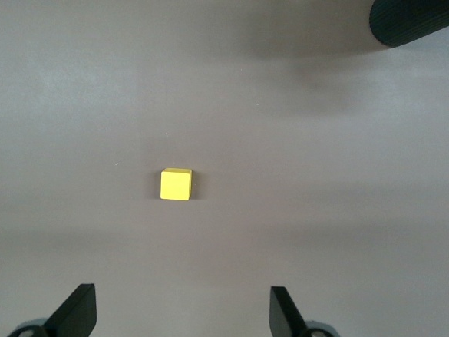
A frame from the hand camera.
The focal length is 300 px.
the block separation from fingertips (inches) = 14
